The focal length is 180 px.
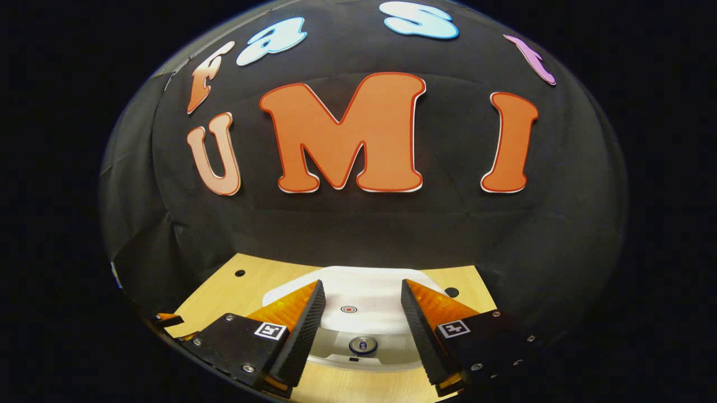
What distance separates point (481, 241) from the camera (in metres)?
0.45

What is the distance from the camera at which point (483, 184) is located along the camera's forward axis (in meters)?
0.34

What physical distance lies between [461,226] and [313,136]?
1.445 feet

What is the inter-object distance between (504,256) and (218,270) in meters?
1.18

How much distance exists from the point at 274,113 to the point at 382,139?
0.804 feet

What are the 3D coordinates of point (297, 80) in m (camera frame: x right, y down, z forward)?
(-0.128, -0.293, 0.264)

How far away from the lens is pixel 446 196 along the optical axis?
375 millimetres

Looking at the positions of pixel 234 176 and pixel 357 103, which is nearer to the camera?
pixel 357 103

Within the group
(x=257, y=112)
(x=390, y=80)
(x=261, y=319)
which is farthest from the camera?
(x=257, y=112)

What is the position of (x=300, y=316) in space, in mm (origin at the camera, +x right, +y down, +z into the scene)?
(-37, 79, 88)

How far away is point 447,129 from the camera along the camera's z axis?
0.959 ft

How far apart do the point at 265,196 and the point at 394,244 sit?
39.0 centimetres

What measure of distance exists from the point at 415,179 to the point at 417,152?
0.210 ft

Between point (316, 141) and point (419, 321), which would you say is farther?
point (316, 141)

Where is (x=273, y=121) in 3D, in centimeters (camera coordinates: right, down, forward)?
(-19.2, -21.2, 32.1)

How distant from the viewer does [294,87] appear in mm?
272

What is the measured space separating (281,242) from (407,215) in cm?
43.2

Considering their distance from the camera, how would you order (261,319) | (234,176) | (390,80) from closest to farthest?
(261,319), (390,80), (234,176)

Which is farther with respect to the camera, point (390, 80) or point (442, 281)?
point (442, 281)

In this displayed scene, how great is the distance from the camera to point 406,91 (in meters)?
0.26

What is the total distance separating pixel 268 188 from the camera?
0.43 meters

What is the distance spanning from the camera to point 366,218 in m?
0.43

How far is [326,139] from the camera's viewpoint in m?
0.33
